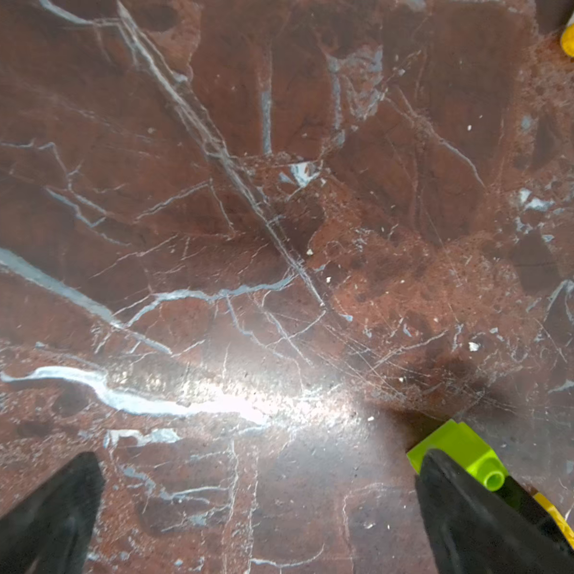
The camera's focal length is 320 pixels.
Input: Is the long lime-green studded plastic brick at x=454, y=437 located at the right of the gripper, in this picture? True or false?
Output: true
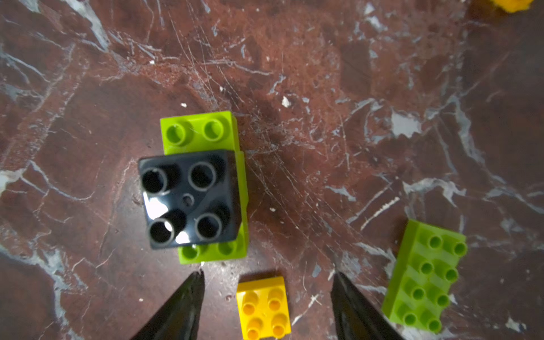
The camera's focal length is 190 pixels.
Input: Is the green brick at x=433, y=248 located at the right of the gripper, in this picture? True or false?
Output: true
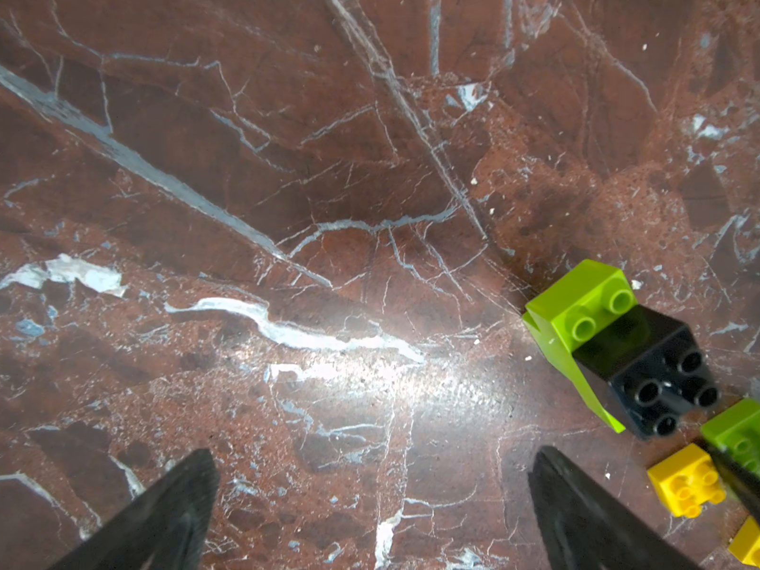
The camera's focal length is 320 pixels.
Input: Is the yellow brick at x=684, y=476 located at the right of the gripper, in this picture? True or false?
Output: true
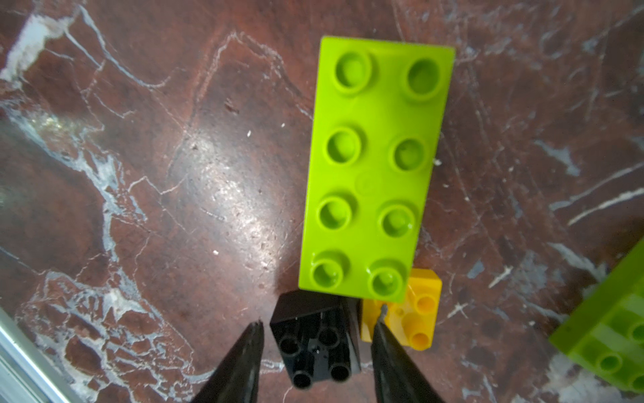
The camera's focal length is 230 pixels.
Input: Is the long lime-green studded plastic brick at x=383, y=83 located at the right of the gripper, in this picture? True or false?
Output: true
